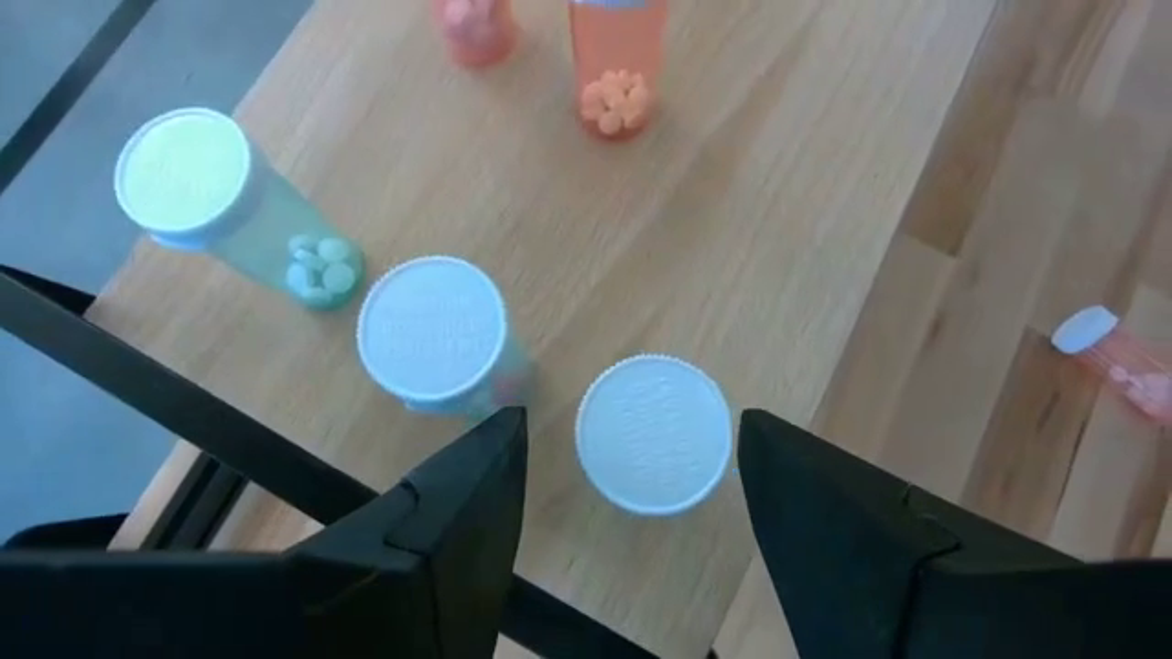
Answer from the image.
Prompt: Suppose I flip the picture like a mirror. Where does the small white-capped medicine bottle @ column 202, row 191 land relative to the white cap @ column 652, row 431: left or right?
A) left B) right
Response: B

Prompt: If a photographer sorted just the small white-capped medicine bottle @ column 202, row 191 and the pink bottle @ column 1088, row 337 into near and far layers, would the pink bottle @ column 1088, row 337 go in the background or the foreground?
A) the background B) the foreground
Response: A

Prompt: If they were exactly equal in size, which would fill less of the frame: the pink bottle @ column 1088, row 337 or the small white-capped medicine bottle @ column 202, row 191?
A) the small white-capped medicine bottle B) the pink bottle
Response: B

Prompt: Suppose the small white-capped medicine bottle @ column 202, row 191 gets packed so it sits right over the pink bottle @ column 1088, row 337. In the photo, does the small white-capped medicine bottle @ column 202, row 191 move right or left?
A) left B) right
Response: B

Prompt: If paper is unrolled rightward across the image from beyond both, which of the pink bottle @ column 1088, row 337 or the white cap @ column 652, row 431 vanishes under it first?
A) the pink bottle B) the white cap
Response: B

